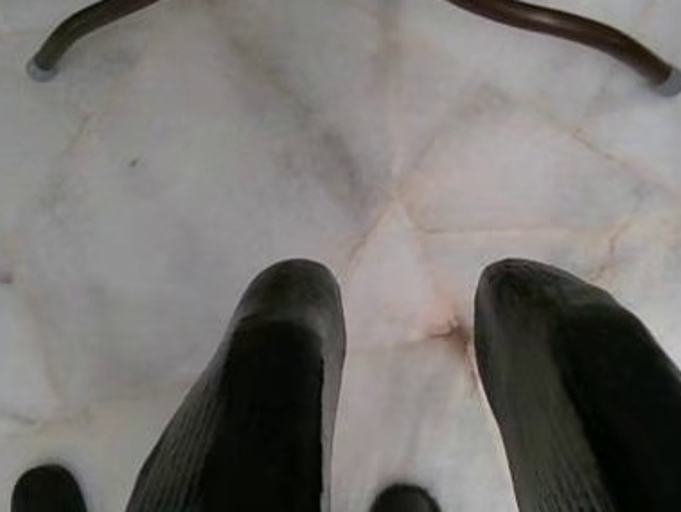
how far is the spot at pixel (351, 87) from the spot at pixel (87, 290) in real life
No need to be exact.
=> 33 centimetres
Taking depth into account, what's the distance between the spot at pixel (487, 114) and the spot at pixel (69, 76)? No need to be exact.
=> 44 centimetres
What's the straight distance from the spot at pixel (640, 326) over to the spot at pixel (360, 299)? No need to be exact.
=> 60 centimetres
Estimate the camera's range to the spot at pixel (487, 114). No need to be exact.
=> 70 centimetres
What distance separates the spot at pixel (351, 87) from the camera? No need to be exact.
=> 72 centimetres
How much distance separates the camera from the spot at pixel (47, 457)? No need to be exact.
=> 69 centimetres
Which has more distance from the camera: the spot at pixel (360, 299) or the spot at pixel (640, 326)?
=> The spot at pixel (360, 299)
